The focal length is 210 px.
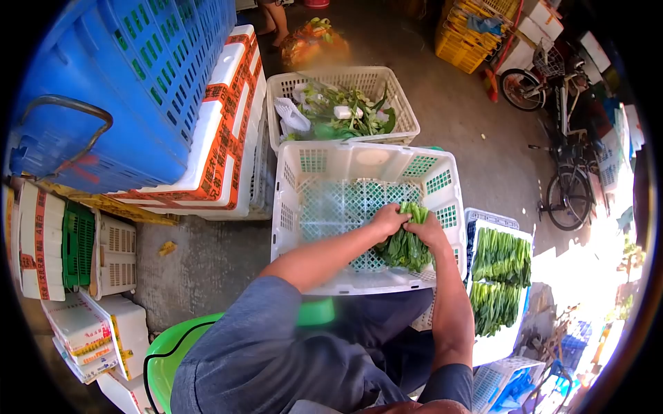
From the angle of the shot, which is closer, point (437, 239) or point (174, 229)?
point (437, 239)

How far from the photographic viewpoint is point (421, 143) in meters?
1.177

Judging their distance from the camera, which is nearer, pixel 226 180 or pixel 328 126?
pixel 226 180

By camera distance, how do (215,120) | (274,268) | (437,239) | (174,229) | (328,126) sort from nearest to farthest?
(274,268)
(215,120)
(437,239)
(328,126)
(174,229)

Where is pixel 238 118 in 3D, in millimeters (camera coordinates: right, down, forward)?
(-246, -224, 521)

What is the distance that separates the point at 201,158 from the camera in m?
0.366

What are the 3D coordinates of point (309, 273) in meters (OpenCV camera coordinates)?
(-0.031, 0.135, 0.368)

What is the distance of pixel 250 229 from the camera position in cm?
93.8

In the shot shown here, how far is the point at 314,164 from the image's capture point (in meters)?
0.592

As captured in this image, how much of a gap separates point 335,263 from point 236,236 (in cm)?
68.7

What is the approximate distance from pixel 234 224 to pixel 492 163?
164.3cm

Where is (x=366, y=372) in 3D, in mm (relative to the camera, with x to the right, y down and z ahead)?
(59, 260, 235)

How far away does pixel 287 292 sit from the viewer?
287 mm

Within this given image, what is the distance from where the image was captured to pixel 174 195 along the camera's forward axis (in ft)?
1.221

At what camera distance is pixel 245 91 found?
0.545 meters

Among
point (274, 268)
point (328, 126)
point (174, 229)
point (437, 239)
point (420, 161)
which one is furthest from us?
point (174, 229)

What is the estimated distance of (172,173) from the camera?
310mm

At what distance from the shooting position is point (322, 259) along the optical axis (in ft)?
1.264

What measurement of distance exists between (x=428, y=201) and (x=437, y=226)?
0.573 ft

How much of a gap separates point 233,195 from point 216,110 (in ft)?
0.748

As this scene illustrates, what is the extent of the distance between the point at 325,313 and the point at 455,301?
0.286 m

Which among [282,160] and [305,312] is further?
[282,160]

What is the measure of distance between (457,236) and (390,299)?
9.44 inches
